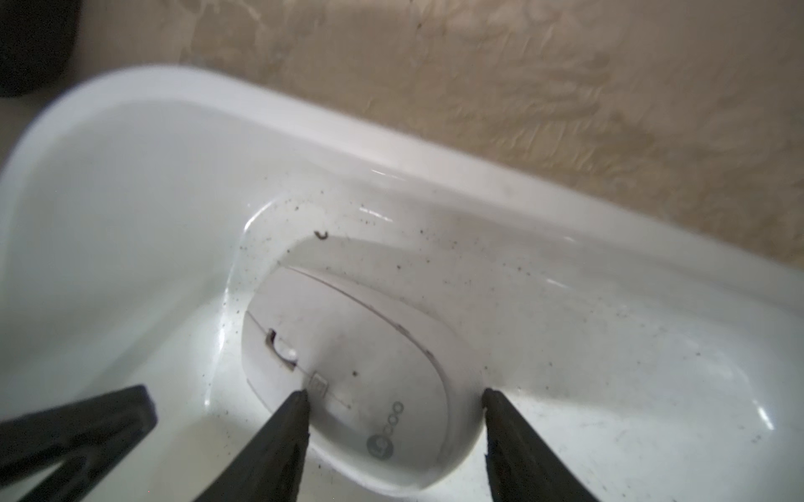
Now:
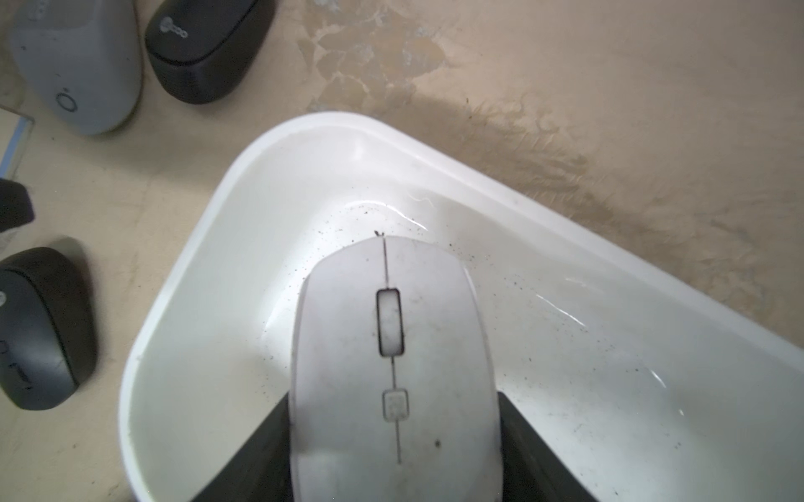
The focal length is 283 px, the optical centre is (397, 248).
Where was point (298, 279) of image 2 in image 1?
[231, 314]
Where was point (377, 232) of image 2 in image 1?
[318, 234]
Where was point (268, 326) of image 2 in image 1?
[211, 378]
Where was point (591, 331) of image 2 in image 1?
[632, 314]
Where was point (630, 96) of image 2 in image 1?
out of view
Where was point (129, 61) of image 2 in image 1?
out of view
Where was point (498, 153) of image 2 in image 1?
[471, 77]
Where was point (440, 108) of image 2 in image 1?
[372, 21]
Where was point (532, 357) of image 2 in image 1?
[553, 361]
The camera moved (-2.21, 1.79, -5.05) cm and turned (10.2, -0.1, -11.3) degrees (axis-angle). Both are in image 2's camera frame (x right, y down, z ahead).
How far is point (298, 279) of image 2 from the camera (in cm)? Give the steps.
In image 1: (231, 314)
Lens distortion: small
Without the rotation = (231, 314) rotated by (-10.2, 0.1, 11.3) degrees = (208, 333)
Disparity in x = 208 - 298 = -90 px
Pixels from centre = 208 - 397 = -189 px
Depth = (focal length · move right - pixels from centre · move ahead) / disparity = (283 · (-2.21) - (-189) · (-5.05)) / (-90) = (-625.43 - 954.45) / (-90) = -1579.88 / (-90) = 17.6 cm
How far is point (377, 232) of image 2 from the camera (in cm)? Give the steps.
In image 1: (318, 234)
Lens distortion: small
Without the rotation = (318, 234) rotated by (-10.2, 0.1, 11.3) degrees = (318, 269)
Disparity in x = 318 - 377 = -59 px
Pixels from centre = 318 - 397 = -79 px
Depth = (focal length · move right - pixels from centre · move ahead) / disparity = (283 · (-2.21) - (-79) · (-5.05)) / (-59) = (-625.43 - 398.95) / (-59) = -1024.38 / (-59) = 17.4 cm
